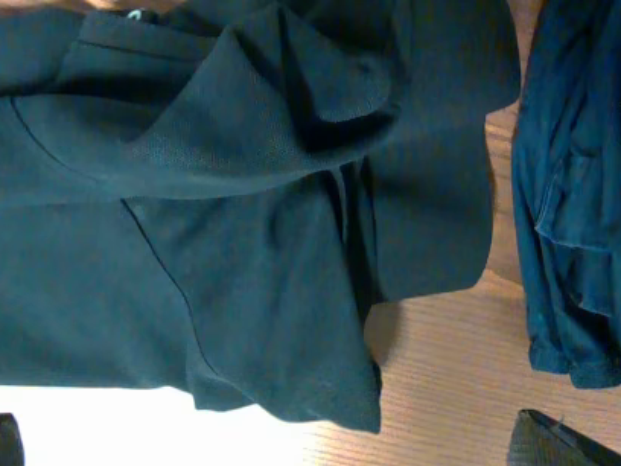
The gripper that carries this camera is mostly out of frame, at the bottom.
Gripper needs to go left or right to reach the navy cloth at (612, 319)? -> right
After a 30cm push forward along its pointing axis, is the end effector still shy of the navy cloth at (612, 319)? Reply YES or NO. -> NO
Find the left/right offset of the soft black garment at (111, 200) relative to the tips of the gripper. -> left by 7.1cm
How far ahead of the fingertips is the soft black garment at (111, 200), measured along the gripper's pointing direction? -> 15.0cm
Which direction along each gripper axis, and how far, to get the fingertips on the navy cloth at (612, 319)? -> right by 17.4cm, down by 5.2cm and forward by 14.2cm
